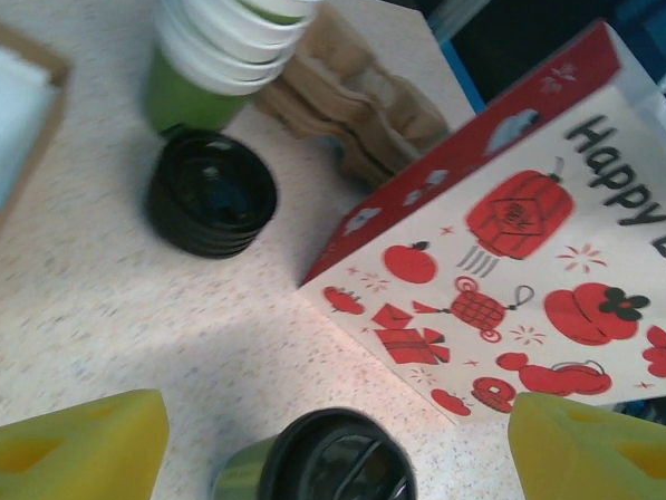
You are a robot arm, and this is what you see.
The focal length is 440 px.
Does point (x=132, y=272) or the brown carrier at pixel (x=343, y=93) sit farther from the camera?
Farther: the brown carrier at pixel (x=343, y=93)
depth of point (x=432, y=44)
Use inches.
About 29.1 in.
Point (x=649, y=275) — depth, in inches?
Close to 9.3 in.
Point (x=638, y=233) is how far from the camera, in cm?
Close to 22.6 cm.
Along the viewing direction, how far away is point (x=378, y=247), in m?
Close to 0.309 m.
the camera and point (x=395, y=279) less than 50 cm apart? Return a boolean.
true
